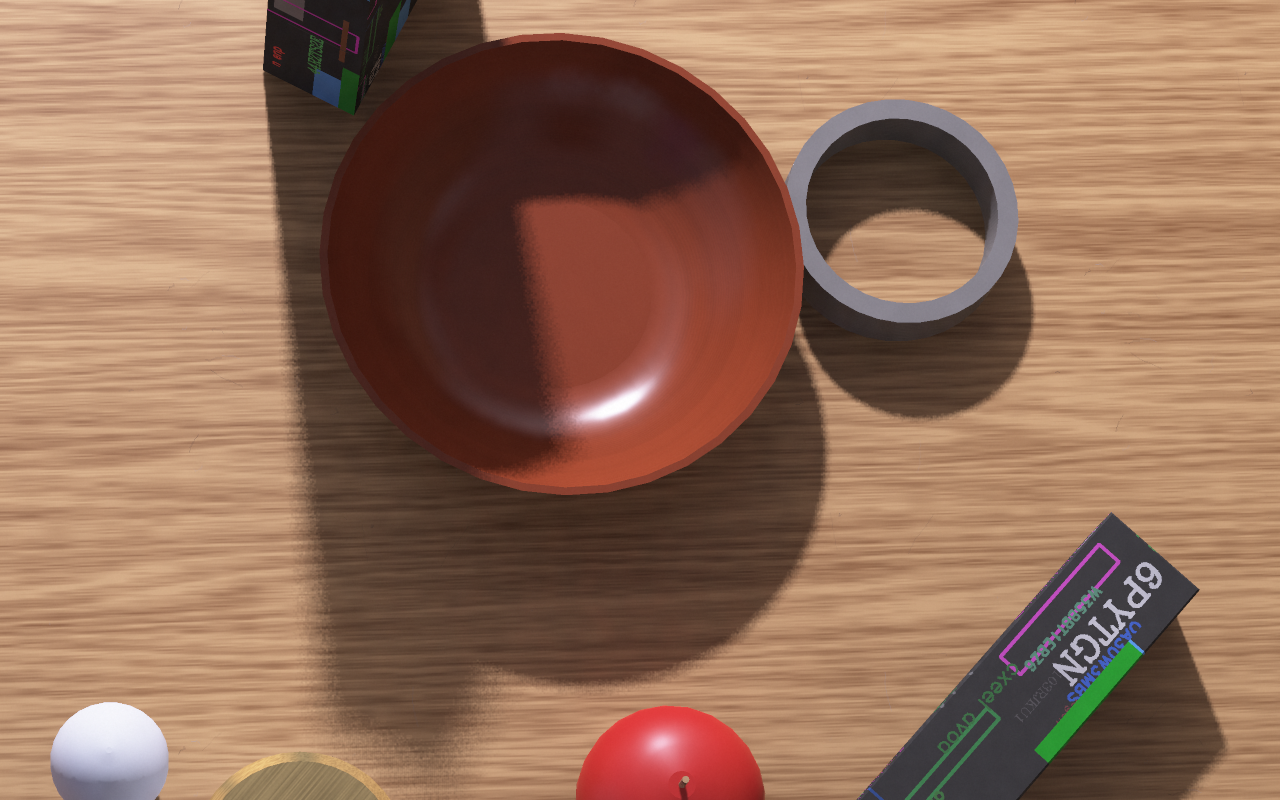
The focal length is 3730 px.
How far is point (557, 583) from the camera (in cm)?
141.5
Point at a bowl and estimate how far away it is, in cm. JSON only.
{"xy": [561, 263], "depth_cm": 144.7}
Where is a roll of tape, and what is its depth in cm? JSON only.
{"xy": [957, 152], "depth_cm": 147.0}
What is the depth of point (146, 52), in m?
1.455
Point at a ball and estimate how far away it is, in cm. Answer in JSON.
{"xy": [109, 755], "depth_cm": 133.2}
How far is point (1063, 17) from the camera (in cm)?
150.7
